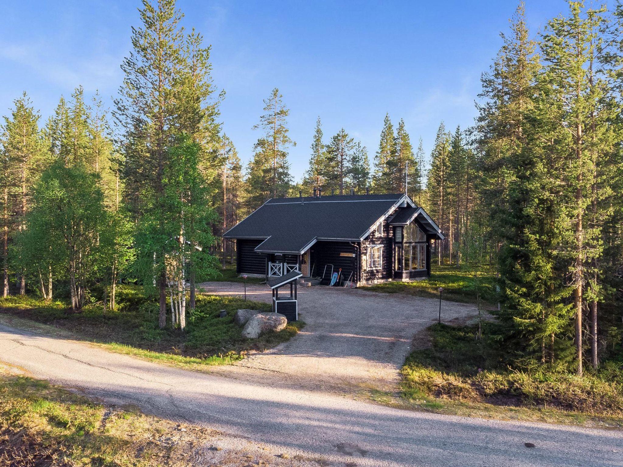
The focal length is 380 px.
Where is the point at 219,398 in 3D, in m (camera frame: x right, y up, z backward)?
(-2.12, -3.80, -8.85)

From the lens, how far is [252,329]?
1506cm

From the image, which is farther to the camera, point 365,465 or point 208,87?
point 208,87

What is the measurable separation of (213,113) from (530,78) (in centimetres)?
2009

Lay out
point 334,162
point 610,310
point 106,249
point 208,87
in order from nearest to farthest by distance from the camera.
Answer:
point 610,310
point 106,249
point 208,87
point 334,162

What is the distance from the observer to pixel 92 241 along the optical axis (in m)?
21.2

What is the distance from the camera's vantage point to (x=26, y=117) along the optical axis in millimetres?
28031

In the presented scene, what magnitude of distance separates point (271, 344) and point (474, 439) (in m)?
8.40

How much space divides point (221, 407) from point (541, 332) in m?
8.83

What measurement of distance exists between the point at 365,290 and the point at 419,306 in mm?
5046

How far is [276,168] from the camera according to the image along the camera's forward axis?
40.8 m

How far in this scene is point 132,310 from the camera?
73.2 ft

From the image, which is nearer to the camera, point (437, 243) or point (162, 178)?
point (162, 178)

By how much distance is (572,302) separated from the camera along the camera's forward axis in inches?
465

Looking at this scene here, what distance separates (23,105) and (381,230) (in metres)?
27.7

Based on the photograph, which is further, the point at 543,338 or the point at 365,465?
the point at 543,338

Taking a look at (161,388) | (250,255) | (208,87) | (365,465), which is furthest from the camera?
(250,255)

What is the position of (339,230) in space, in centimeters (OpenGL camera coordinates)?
(194, 25, -2709)

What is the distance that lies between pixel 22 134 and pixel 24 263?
37.9 feet

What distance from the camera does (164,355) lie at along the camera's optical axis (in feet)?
43.5

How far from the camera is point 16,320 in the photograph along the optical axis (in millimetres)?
19484

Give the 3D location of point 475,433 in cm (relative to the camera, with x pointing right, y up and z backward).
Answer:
(310, -377, -725)

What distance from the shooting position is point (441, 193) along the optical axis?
45719mm
